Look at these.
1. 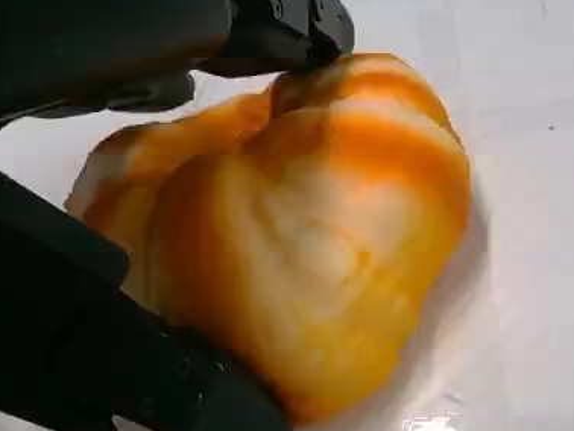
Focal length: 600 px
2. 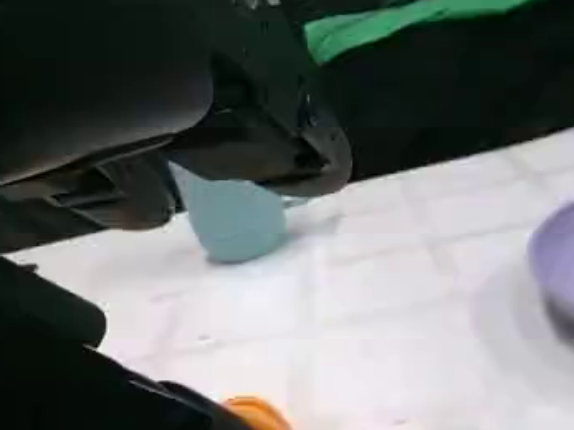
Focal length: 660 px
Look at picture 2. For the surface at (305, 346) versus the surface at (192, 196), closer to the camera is the surface at (305, 346).
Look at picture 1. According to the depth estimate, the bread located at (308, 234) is 120 mm from the camera.
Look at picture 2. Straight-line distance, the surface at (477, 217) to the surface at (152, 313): 240 mm.
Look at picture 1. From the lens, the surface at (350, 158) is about 126 mm away.
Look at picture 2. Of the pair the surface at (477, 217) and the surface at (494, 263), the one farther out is the surface at (477, 217).
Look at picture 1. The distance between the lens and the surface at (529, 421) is 121 mm.
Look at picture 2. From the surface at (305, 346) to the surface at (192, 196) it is 170 mm.
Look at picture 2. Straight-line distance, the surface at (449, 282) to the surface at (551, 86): 482 mm.
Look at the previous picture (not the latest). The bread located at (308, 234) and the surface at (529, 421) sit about 57 mm from each other.
